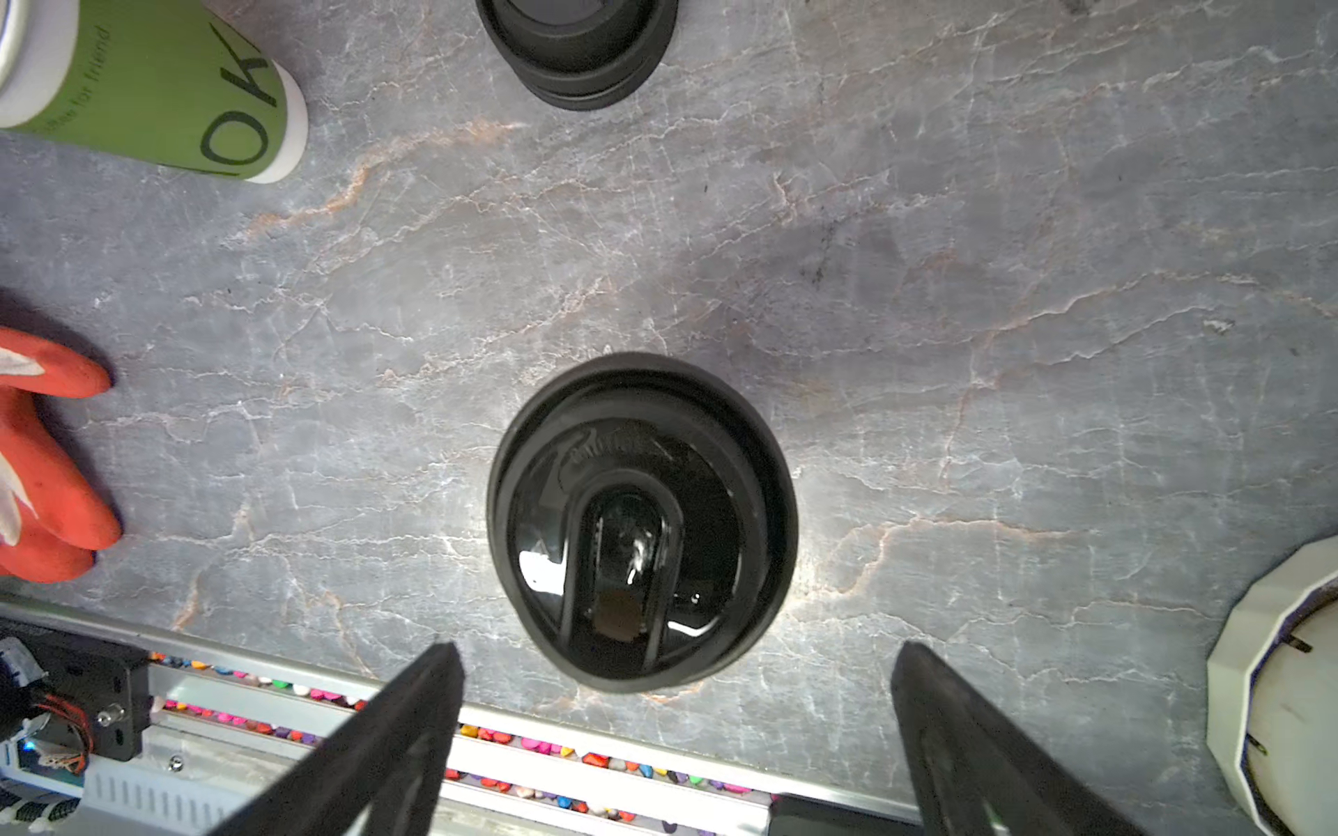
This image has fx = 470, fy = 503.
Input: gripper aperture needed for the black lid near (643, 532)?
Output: Approx. 0.077 m.
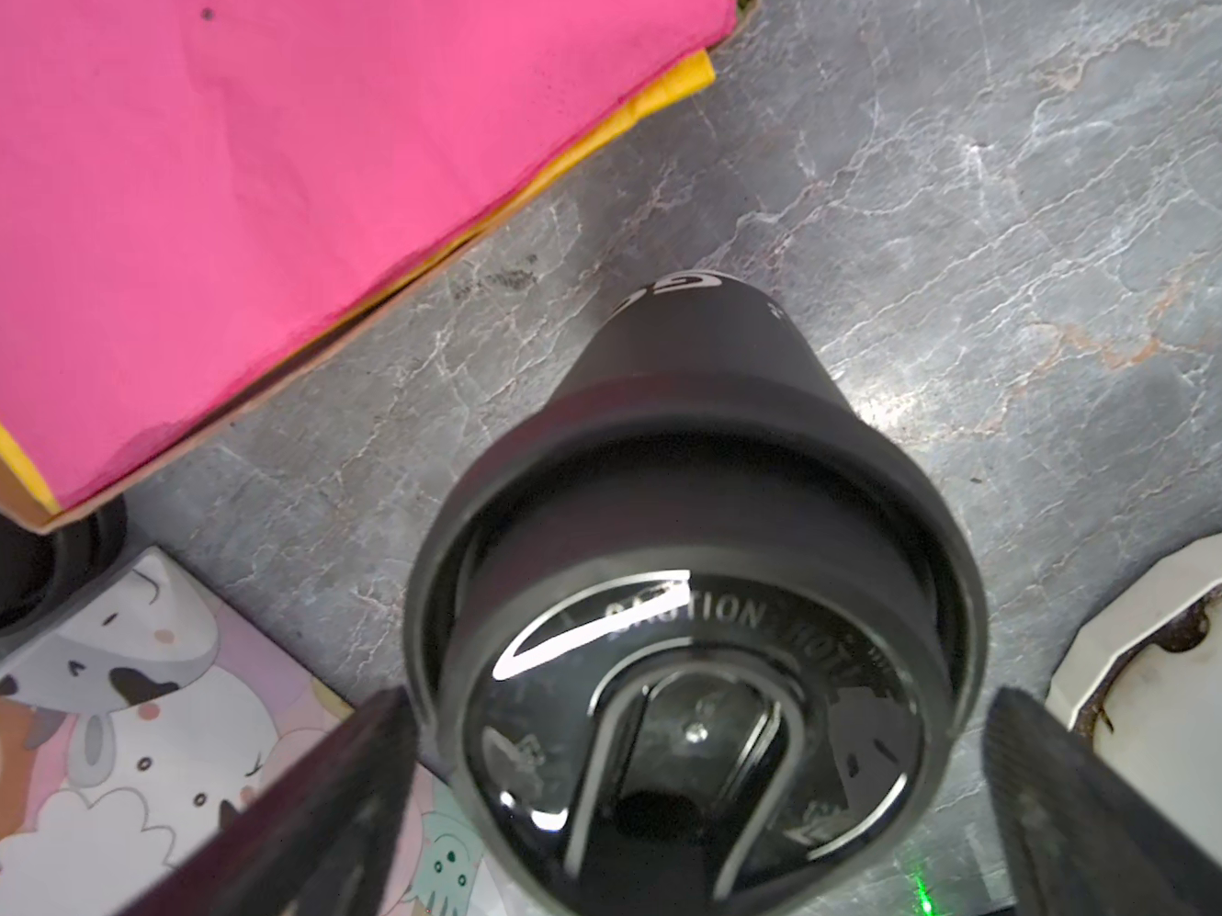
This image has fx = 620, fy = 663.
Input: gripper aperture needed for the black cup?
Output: Approx. 0.074 m.
